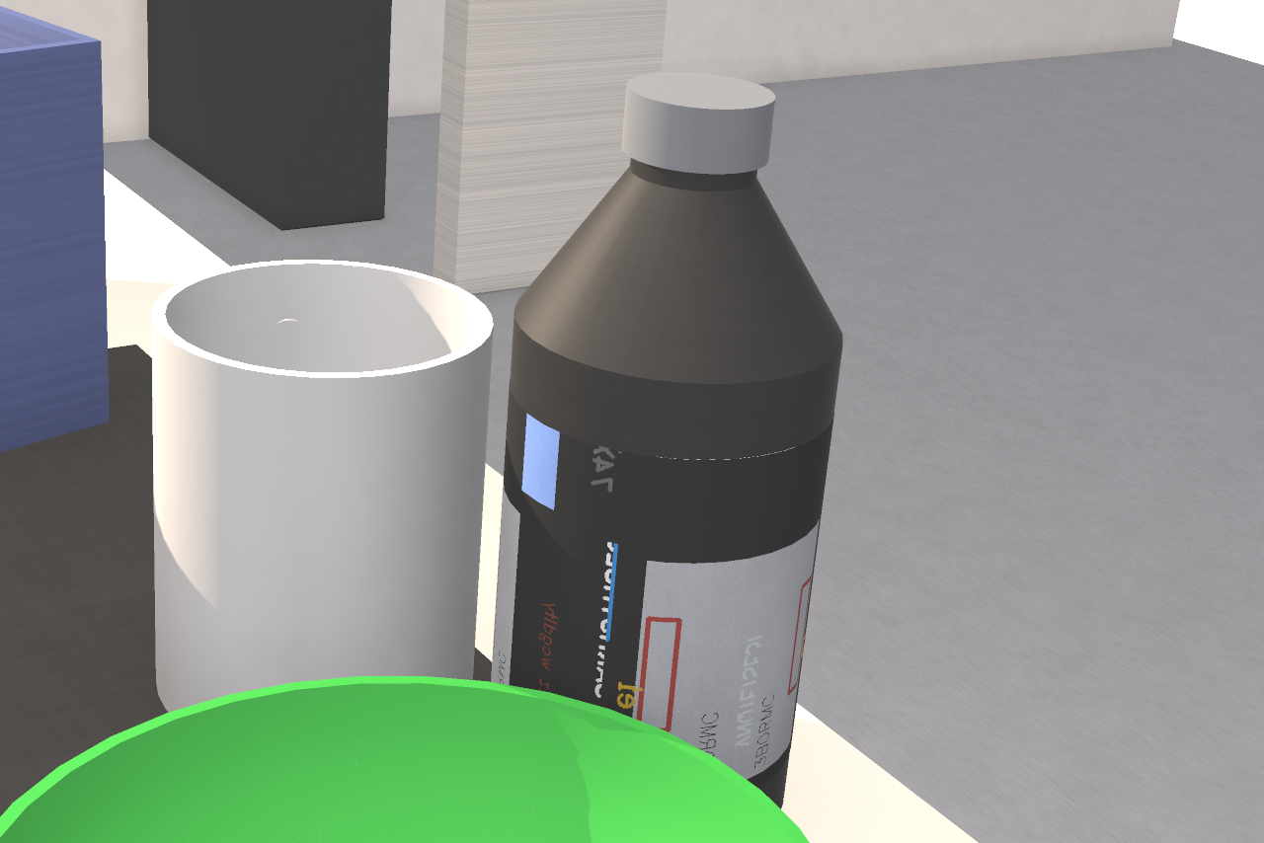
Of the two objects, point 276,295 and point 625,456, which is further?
point 276,295

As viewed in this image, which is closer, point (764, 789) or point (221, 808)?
point (221, 808)

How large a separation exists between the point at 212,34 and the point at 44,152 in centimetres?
313.8

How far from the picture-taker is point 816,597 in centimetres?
239.0

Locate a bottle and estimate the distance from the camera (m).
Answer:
(671, 440), 0.396 m

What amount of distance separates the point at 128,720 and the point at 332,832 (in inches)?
3.31

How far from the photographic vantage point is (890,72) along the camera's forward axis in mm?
5031

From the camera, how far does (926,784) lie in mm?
2034

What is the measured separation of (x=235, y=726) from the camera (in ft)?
1.343

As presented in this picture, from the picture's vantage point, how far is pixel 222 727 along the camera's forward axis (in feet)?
1.337

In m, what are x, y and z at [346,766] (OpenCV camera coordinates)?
(-0.059, 0.072, 0.418)

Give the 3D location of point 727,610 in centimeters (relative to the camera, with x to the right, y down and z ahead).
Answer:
(2.0, 3.9, 41.4)

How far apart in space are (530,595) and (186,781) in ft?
0.260

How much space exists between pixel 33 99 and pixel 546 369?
0.241 meters

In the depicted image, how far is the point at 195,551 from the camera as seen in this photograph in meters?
0.451

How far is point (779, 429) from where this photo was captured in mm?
403

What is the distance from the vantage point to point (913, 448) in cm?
283.0

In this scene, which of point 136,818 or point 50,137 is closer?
point 136,818
